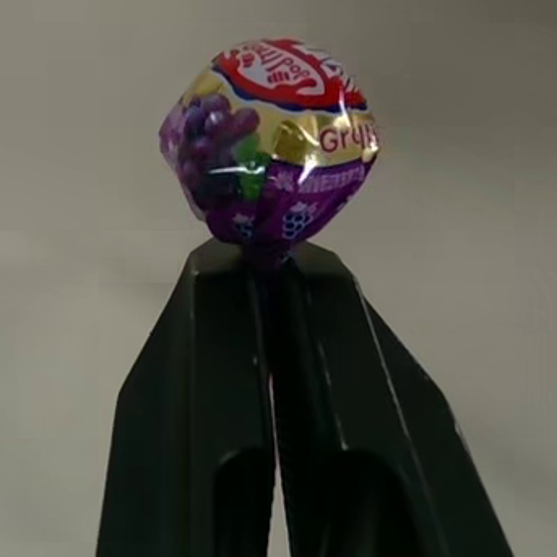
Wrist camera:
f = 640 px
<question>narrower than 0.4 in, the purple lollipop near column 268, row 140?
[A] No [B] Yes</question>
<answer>A</answer>
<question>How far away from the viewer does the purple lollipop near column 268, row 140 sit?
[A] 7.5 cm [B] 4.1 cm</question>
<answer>A</answer>
